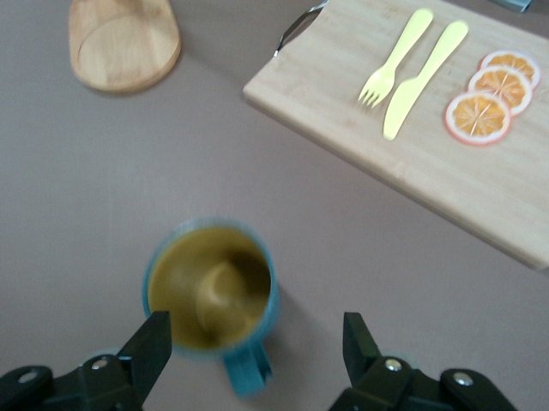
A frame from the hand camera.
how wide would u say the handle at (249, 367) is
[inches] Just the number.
1.1
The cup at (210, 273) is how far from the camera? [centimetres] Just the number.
25.5
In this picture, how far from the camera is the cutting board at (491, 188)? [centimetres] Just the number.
29.5
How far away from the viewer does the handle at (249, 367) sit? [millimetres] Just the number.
222
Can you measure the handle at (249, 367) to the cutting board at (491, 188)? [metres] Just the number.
0.255
